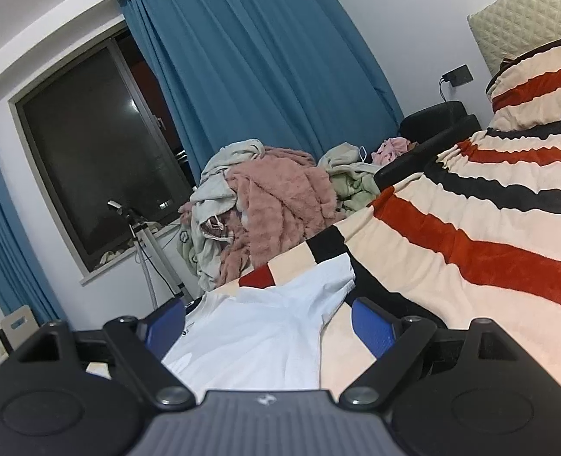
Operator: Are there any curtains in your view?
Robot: Yes, there are blue curtains by the window.
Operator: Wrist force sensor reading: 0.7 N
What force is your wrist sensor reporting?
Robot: 0.7 N
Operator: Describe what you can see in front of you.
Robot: A white garment lies on a bed with a striped cover, with a heap of crumpled fabrics behind it, a dark window and blue curtains in the background, and my two black gripper fingers in the foreground.
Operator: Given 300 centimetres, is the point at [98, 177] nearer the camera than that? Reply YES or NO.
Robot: YES.
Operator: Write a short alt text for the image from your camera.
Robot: A robot gripper faces a striped bed with a white garment and a pile of crumpled clothes on it.
